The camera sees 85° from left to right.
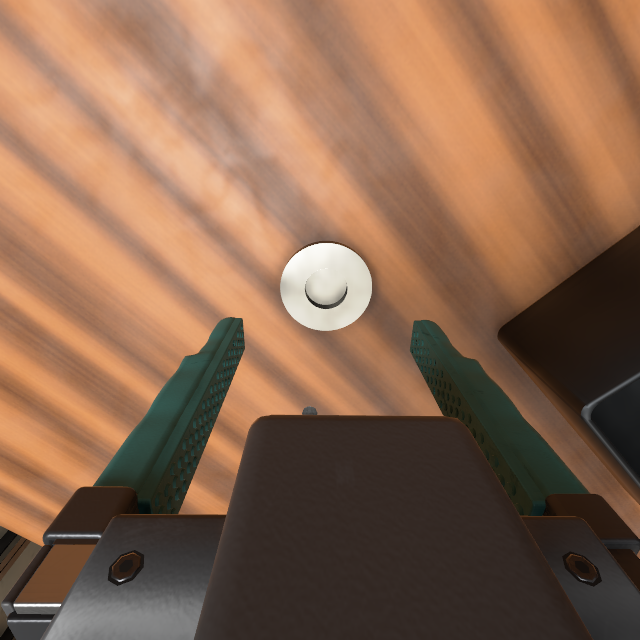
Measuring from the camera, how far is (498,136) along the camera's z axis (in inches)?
7.82

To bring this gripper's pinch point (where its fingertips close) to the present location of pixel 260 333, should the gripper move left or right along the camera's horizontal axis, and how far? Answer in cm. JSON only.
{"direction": "left", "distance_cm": 4.6}

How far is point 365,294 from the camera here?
0.228 meters

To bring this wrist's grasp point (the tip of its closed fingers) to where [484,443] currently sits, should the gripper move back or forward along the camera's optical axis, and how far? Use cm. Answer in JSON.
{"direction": "back", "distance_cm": 7.3}

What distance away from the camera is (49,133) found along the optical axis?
0.197m

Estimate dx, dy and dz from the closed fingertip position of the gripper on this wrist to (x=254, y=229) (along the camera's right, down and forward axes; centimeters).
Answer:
(-4.5, -6.4, 5.0)

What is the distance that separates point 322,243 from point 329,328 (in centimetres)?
5.8

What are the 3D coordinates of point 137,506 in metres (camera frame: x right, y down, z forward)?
(-0.038, 0.039, 0.073)

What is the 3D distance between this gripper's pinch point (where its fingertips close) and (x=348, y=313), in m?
0.068

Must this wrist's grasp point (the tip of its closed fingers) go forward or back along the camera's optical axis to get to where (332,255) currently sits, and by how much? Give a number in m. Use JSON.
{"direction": "forward", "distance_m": 0.049}

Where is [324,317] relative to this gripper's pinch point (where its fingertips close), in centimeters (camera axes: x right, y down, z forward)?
(-0.1, -0.9, 6.6)

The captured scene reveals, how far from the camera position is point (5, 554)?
0.508m

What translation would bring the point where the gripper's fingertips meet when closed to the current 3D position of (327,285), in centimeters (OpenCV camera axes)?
(0.1, -3.0, 6.5)

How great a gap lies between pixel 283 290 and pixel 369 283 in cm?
5.6

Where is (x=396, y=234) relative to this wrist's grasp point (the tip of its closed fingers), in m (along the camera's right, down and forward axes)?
(0.045, -0.061, 0.052)

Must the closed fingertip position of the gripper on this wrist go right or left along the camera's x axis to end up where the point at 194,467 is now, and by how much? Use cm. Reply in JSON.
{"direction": "left", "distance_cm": 4.0}

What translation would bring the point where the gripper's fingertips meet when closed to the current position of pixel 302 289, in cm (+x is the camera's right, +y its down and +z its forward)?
(-1.5, -2.7, 5.8)

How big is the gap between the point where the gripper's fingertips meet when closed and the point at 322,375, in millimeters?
100

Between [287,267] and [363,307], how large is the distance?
57mm

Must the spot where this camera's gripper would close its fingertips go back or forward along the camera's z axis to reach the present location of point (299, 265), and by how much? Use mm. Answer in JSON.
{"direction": "forward", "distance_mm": 51}
